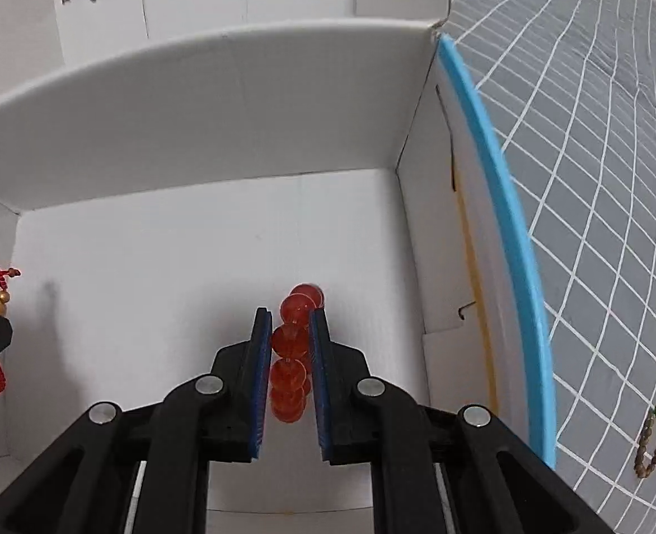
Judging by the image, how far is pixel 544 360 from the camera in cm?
8.9

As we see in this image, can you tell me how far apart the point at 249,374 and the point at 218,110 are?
0.14 meters

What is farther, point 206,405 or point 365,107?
point 365,107

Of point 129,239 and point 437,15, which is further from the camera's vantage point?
point 129,239

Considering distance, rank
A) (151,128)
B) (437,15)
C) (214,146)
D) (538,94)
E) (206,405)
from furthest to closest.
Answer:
(538,94), (214,146), (151,128), (437,15), (206,405)

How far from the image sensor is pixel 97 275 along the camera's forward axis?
0.21 m

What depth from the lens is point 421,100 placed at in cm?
16.0

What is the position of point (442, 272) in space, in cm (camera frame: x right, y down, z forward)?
(5.7, 0.3, 16.6)

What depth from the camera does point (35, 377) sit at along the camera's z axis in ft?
0.60

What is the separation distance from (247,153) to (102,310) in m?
0.15

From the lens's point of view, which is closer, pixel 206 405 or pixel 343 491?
pixel 206 405

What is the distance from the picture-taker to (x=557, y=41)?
33.1 centimetres

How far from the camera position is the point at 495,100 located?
0.27m

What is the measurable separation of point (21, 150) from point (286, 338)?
0.21 metres

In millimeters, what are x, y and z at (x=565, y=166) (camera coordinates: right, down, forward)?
(220, -84, 251)

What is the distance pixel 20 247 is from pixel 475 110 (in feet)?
1.10

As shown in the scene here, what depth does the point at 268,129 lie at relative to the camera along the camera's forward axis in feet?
0.59

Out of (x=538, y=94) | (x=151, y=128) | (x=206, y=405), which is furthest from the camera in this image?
(x=538, y=94)

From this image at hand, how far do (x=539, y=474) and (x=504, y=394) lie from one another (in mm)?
59

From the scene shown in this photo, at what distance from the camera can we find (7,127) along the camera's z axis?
0.12 metres

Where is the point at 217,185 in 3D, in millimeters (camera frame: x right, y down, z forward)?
(-77, -56, 227)

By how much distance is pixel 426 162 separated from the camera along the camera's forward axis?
0.556ft

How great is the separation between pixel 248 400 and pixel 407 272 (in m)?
0.16
